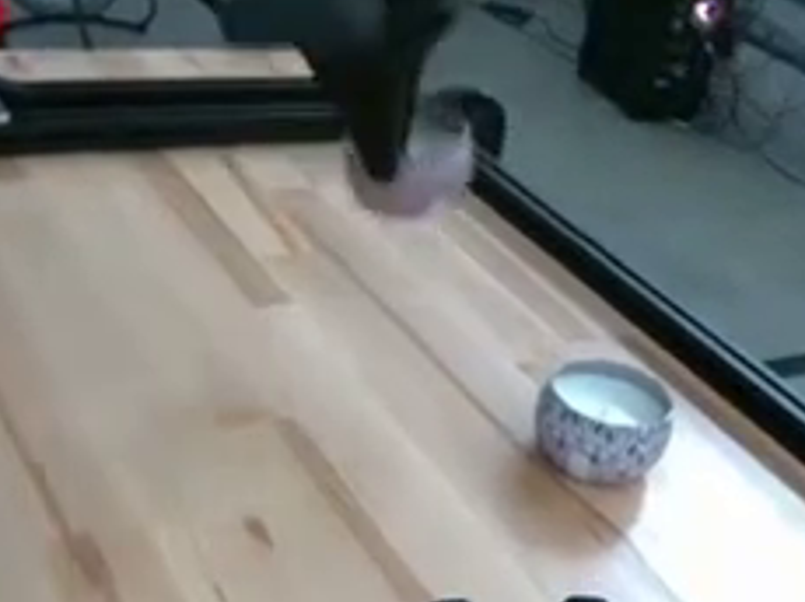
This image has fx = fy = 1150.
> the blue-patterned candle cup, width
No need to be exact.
roughly 0.06 meters
